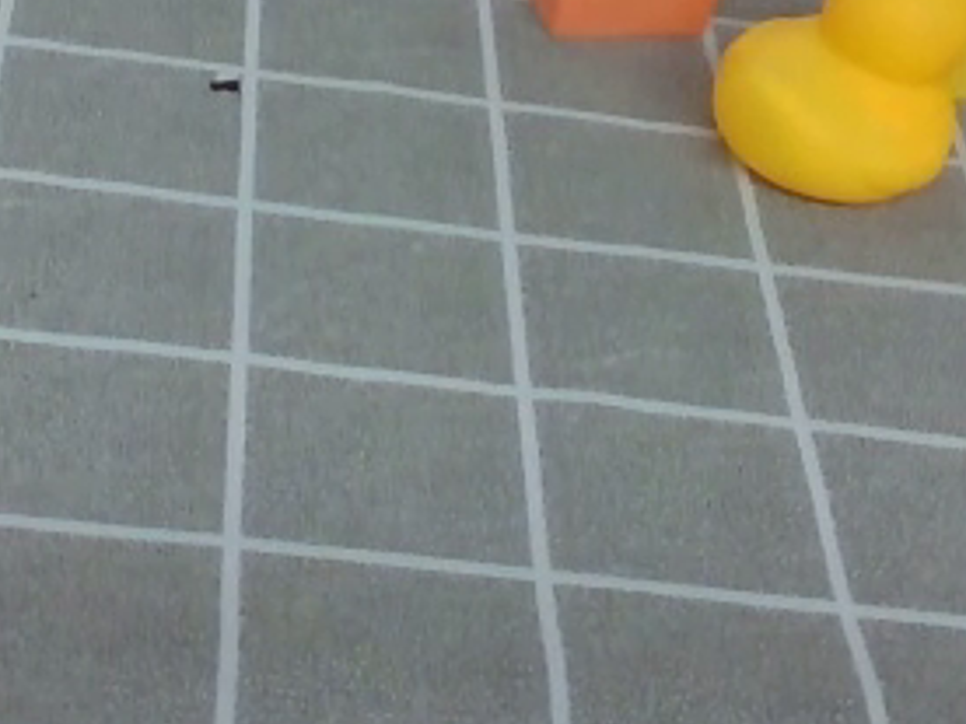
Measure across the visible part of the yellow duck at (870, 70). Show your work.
Physical span ≈ 4.4 cm
Edge pixels: (736, 39), (951, 90)
Span in the image = √((951 - 736)² + (90 - 39)²) = 221 px
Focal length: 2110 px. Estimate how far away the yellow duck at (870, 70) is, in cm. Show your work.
Distance from the camera = focal length × physical span / span in the image = 2110 × 4.4 / 221 = 42.0 cm
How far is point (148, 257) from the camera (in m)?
0.38
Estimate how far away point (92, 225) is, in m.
0.38
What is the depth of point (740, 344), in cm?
39.0
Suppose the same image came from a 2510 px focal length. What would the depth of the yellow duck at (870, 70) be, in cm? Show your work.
Distance from the camera = focal length × physical span / span in the image = 2510 × 4.4 / 221 = 50.0 cm
